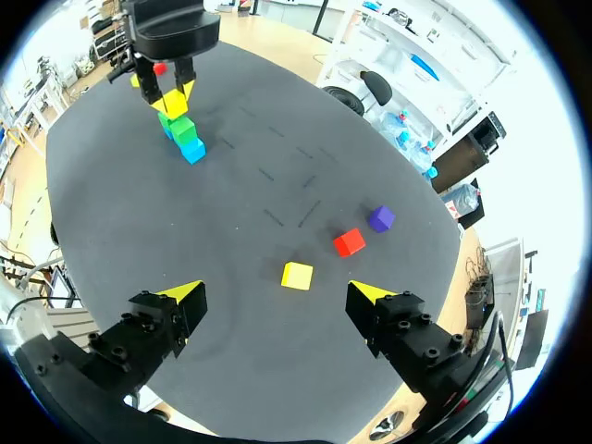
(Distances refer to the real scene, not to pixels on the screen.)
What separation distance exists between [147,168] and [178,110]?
0.381 feet

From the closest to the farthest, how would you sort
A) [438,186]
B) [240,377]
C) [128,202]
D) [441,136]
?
[240,377], [128,202], [441,136], [438,186]

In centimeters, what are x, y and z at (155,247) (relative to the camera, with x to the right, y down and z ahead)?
(-18.0, 4.6, 23.3)

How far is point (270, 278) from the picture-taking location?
253 millimetres

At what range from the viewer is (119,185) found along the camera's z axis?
0.25 m

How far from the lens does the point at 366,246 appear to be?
0.977 feet

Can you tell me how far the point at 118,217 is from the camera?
0.23 metres

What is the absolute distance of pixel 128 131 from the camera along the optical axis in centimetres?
28.0

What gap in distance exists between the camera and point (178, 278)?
0.746 feet

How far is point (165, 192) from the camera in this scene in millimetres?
260

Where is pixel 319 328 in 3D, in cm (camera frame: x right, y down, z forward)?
(5.2, 16.2, 24.2)

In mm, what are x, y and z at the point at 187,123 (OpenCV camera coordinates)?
(-140, -134, 239)

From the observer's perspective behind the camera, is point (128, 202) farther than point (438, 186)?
No

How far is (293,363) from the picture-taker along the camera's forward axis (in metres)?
0.22

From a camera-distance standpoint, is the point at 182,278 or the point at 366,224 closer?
the point at 182,278

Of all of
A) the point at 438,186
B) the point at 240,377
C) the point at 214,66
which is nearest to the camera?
the point at 240,377

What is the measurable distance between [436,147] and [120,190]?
65.40 inches

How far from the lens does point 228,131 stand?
318mm

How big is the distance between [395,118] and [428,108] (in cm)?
29.7

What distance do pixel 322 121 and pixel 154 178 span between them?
33.9cm

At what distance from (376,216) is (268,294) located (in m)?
0.20

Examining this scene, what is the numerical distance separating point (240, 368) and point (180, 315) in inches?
8.23

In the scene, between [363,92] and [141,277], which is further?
[363,92]
